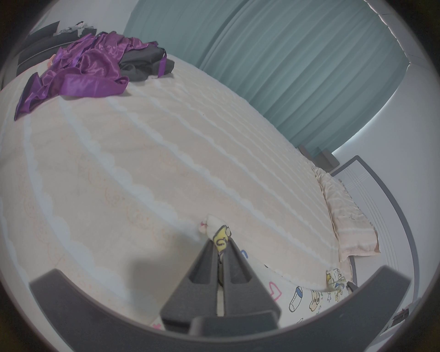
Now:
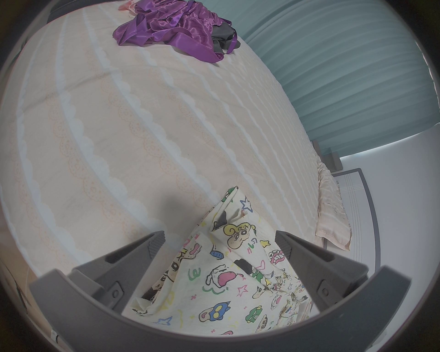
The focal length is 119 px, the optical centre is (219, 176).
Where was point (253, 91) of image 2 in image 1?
[195, 111]
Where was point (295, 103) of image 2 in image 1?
[267, 115]
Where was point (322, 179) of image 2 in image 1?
[325, 187]
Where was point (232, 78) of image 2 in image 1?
[150, 105]
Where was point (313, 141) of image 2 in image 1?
[299, 146]
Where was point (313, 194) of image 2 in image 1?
[323, 215]
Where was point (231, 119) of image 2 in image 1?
[116, 185]
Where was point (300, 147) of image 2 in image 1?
[288, 163]
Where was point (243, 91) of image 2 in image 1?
[171, 116]
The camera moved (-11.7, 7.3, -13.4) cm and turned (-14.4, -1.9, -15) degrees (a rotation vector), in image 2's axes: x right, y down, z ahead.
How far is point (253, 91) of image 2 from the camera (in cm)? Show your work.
In image 1: (195, 111)
Lens distortion: too large to triangulate
Depth by eye ≈ 34.9 cm
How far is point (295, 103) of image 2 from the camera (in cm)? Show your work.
In image 1: (267, 115)
Lens distortion: too large to triangulate
Depth by eye ≈ 103.9 cm
